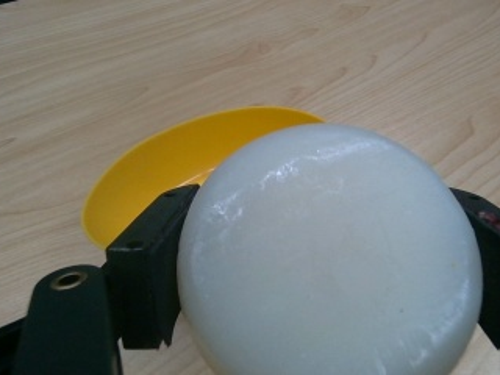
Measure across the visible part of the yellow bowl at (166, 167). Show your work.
Real size: about 10.9 cm
Opposite edges: (81, 219), (275, 106)
Apparent size = sqrt((275 - 81)^2 + (219 - 106)^2) = 225 px
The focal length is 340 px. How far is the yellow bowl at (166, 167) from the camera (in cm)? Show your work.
Distance from the camera = focal length * real size / apparent size = 340 * 10.9 / 225 = 16.5 cm
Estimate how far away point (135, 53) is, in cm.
28.9
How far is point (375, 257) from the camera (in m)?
0.068
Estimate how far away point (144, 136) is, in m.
0.242
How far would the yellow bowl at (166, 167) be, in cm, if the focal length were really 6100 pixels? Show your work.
Distance from the camera = focal length * real size / apparent size = 6100 * 10.9 / 225 = 295.5 cm
